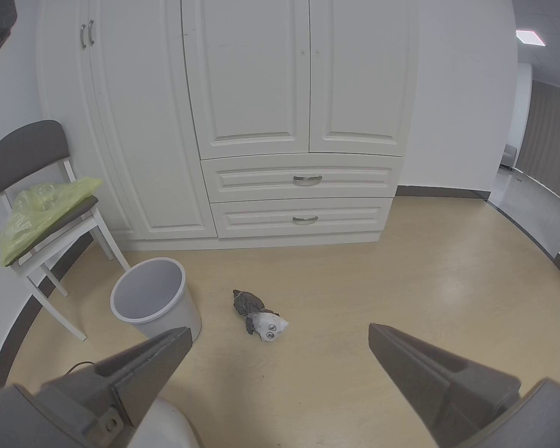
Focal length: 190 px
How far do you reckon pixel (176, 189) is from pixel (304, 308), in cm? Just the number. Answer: 68.5
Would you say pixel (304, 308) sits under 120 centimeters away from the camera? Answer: Yes.
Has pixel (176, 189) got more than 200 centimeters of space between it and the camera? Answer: No.
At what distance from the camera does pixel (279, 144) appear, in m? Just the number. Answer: 0.649
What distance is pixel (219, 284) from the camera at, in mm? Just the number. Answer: 738
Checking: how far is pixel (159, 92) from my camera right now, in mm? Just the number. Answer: 508
